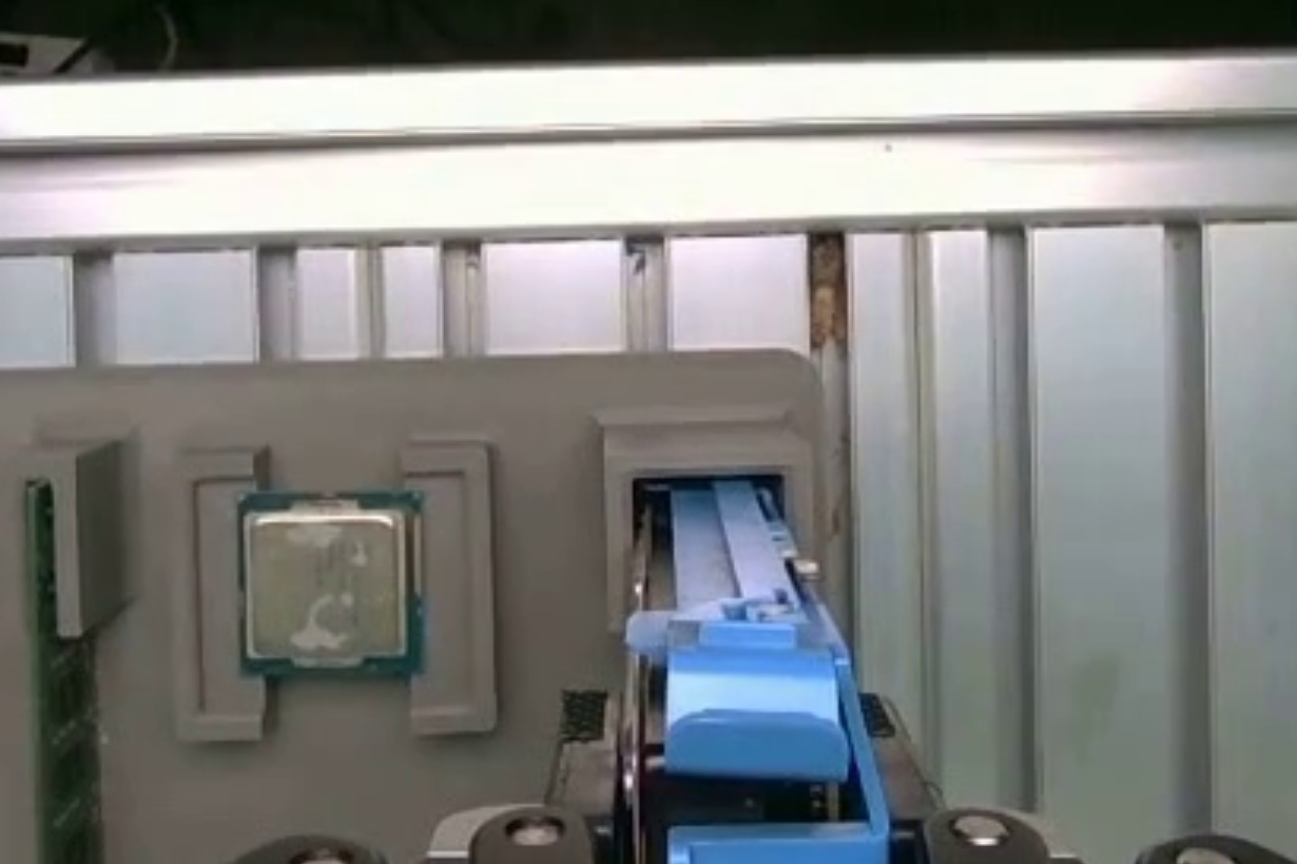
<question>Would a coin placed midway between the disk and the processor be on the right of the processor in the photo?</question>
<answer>yes</answer>
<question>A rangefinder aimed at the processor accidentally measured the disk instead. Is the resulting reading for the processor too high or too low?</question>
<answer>too low</answer>
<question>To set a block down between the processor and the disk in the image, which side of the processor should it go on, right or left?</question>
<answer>right</answer>
